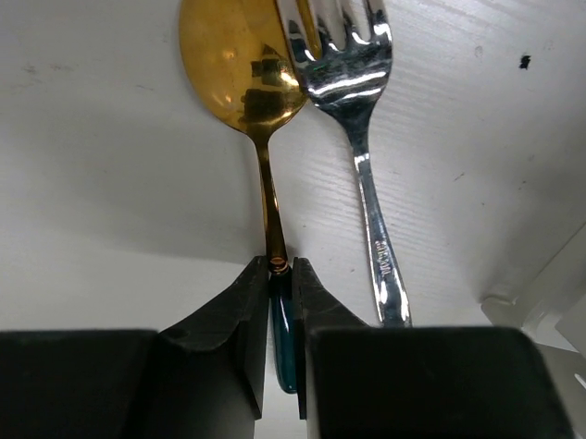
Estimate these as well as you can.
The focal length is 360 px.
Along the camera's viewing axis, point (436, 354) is 3.2 cm out.
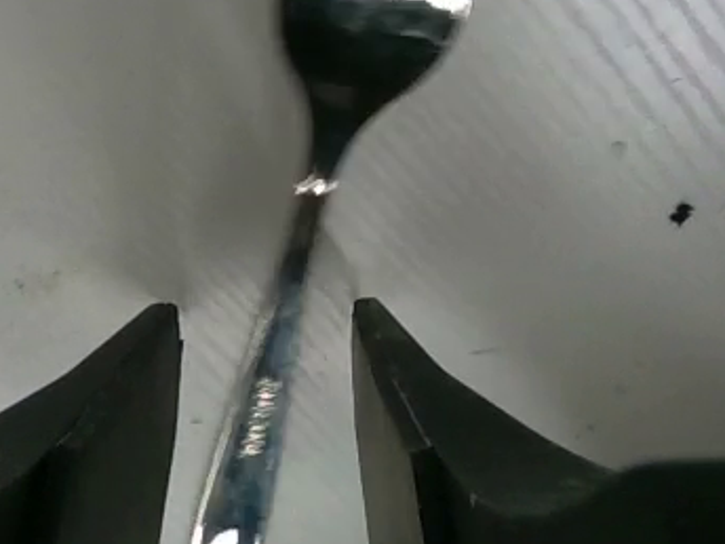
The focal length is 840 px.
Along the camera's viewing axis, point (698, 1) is 13.3 cm out.
